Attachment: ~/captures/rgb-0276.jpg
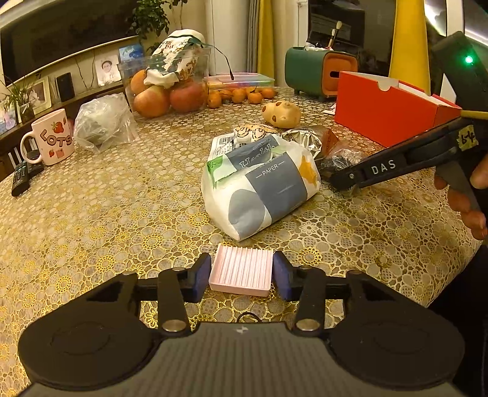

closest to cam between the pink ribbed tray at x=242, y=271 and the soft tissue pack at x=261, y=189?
From the camera's viewpoint, the closer of the pink ribbed tray at x=242, y=271 and the soft tissue pack at x=261, y=189 is the pink ribbed tray.
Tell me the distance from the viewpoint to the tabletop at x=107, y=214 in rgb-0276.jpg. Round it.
Seen from the camera, the tabletop at x=107, y=214 in rgb-0276.jpg lies at a depth of 22 centimeters.
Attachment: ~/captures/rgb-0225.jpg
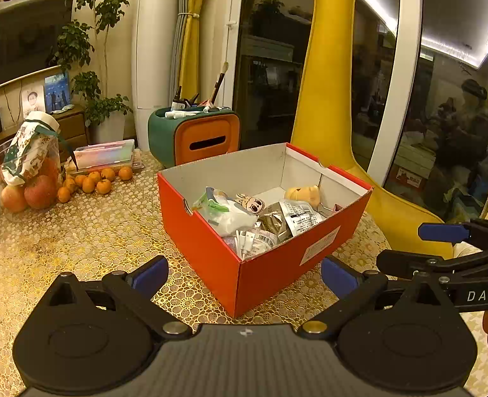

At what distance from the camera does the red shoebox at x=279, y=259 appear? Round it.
The red shoebox at x=279, y=259 appears at a camera distance of 24 centimeters.
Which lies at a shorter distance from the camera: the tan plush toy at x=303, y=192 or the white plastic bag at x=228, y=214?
Comparing how far the tan plush toy at x=303, y=192 and the white plastic bag at x=228, y=214 are from the camera, the nearer is the white plastic bag.
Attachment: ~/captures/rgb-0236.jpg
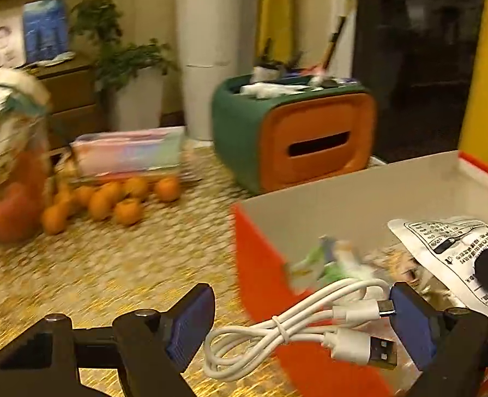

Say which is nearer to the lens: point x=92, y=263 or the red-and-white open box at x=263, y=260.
Of point x=92, y=263 and the red-and-white open box at x=263, y=260, the shallower in depth is the red-and-white open box at x=263, y=260.
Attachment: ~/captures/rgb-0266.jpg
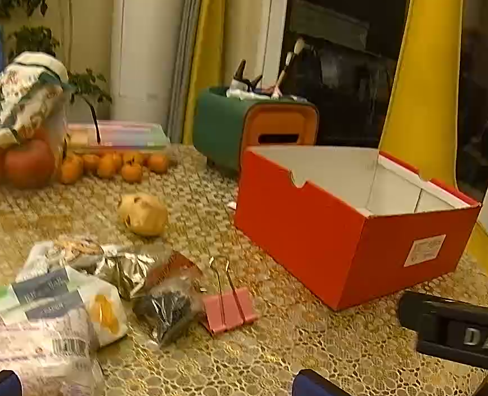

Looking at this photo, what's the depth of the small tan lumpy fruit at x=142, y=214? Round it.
The camera is separated from the small tan lumpy fruit at x=142, y=214 by 48 centimeters.
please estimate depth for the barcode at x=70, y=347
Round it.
From the viewpoint of this photo, the barcode at x=70, y=347 is 25 centimeters away.
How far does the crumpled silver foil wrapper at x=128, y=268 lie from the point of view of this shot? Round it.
The camera is separated from the crumpled silver foil wrapper at x=128, y=268 by 37 centimeters.
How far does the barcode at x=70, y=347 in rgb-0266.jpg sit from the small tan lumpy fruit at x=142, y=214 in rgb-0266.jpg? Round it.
Going straight from the small tan lumpy fruit at x=142, y=214 in rgb-0266.jpg to the barcode at x=70, y=347 in rgb-0266.jpg covers 24 centimeters.
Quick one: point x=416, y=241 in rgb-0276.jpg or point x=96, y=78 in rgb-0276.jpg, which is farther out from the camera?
Out of point x=96, y=78 in rgb-0276.jpg and point x=416, y=241 in rgb-0276.jpg, the one further from the camera is point x=96, y=78 in rgb-0276.jpg.
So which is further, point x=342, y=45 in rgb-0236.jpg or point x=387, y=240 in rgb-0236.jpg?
Checking point x=342, y=45 in rgb-0236.jpg against point x=387, y=240 in rgb-0236.jpg, the farther from the camera turns out to be point x=342, y=45 in rgb-0236.jpg.
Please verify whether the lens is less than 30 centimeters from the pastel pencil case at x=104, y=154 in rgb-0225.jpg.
no
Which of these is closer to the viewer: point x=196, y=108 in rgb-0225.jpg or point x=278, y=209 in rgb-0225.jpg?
Between point x=196, y=108 in rgb-0225.jpg and point x=278, y=209 in rgb-0225.jpg, the lens is nearest to point x=278, y=209 in rgb-0225.jpg.
